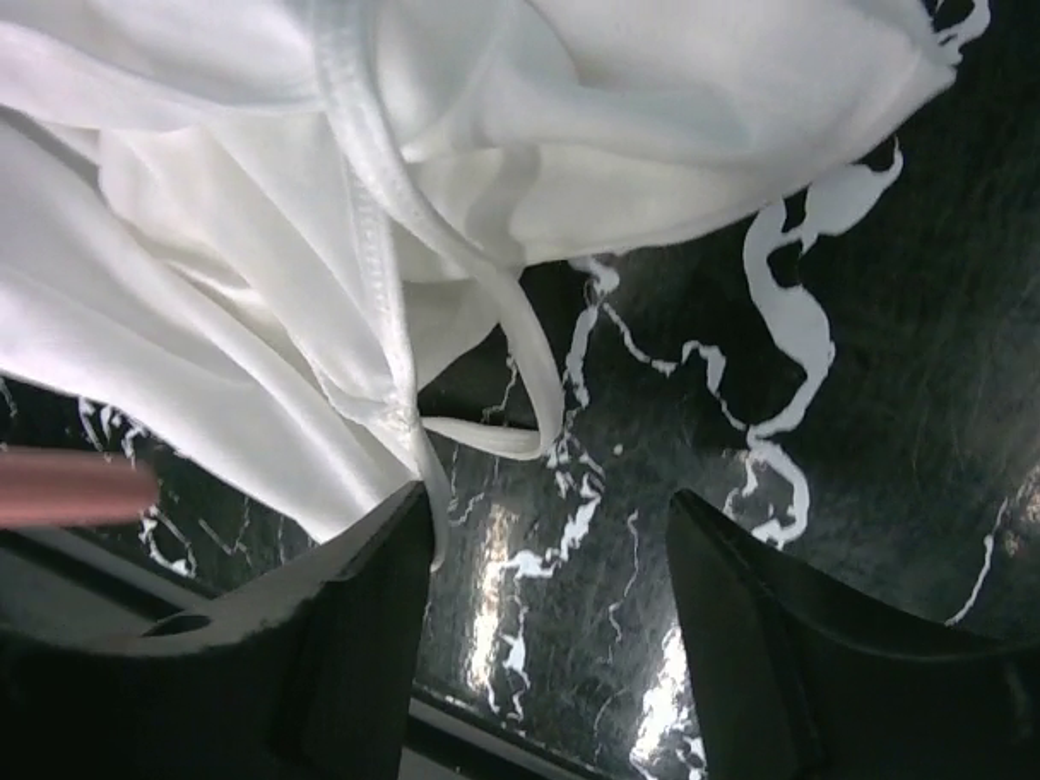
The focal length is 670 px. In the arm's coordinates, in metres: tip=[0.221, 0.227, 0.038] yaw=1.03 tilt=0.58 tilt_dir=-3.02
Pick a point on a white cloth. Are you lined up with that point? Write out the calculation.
White cloth: at (276, 206)
Going straight down, the gripper lands at: (590, 447)
Gap right in the image: about -0.050 m
Gap up in the image: about 0.064 m
Image right, in the arm's axes = (cos(yaw), sin(yaw)) = (cos(1.03), sin(1.03)) = (0.515, 0.857)
Image up, in the arm's axes = (-sin(yaw), cos(yaw)) = (-0.857, 0.515)
Move = gap right * image right + gap up * image up = -0.050 * (0.515, 0.857) + 0.064 * (-0.857, 0.515) = (-0.081, -0.010) m
Target = tip + move = (0.221, 0.227) + (-0.081, -0.010) = (0.140, 0.217) m
Length of the move = sqrt((-0.081)^2 + (-0.010)^2) = 0.082 m
Lined up (within 0.02 m)? 0.082 >= 0.02, so no
